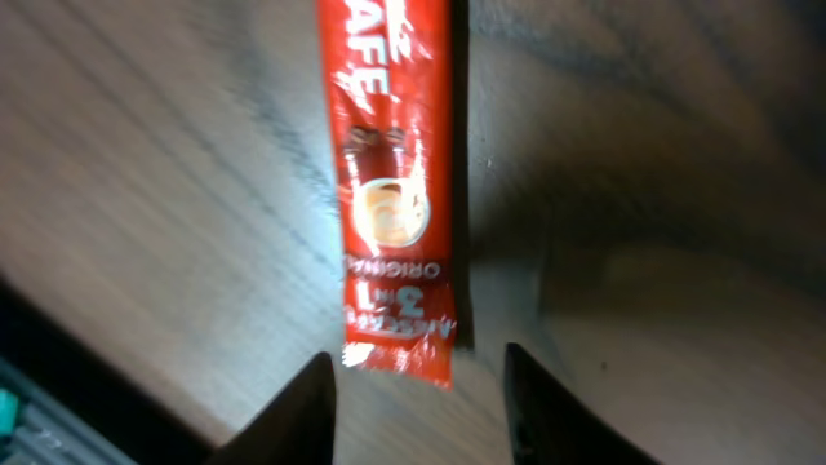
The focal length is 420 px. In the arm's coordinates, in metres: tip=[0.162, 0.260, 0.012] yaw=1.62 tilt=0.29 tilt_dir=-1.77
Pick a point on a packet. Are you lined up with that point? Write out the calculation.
Packet: at (385, 36)
Spot straight below the gripper: (426, 342)
Error right in the image ≈ -0.009 m
Error up in the image ≈ 0.073 m
Image right, in the arm's axes = (cos(yaw), sin(yaw)) = (cos(1.62), sin(1.62)) = (-0.049, 0.999)
Image up, in the arm's axes = (-sin(yaw), cos(yaw)) = (-0.999, -0.049)
Move = error right × image right + error up × image up = -0.009 × (-0.049, 0.999) + 0.073 × (-0.999, -0.049) = (-0.072, -0.013) m
Target = tip + move = (0.162, 0.260) + (-0.072, -0.013) = (0.090, 0.247) m
Distance to move = √((-0.072)² + (-0.013)²) = 0.073 m
Lined up (within 0.02 m)? 0.073 ≥ 0.02, so no
